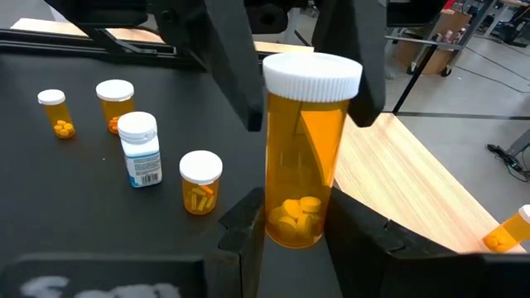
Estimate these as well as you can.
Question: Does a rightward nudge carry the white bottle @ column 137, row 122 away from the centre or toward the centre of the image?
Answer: toward the centre

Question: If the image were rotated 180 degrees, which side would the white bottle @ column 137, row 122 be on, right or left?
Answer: right

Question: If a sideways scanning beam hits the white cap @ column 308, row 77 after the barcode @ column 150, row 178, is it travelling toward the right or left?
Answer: right

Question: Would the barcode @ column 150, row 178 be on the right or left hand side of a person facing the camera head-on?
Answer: right

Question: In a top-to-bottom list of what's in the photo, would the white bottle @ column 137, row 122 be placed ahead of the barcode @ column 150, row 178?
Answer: yes

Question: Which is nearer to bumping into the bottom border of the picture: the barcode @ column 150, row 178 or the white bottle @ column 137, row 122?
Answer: the barcode

